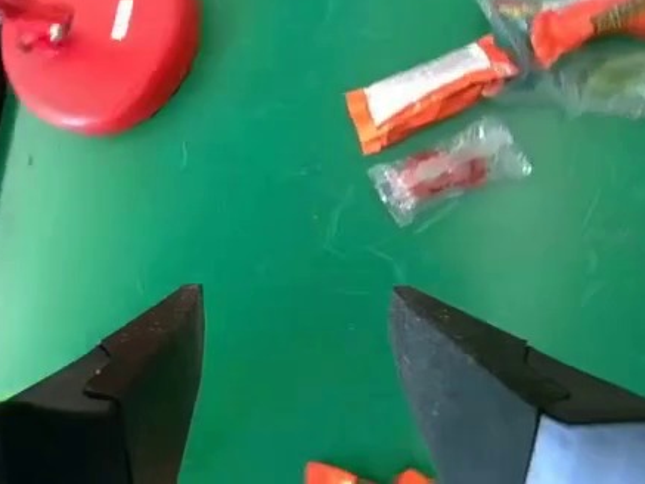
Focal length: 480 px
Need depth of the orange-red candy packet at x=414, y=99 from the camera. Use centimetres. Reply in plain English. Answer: In this image, the depth of the orange-red candy packet at x=414, y=99 is roughly 27 cm.
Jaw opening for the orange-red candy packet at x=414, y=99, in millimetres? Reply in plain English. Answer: A gripper closing on the orange-red candy packet at x=414, y=99 needs an opening of about 32 mm.
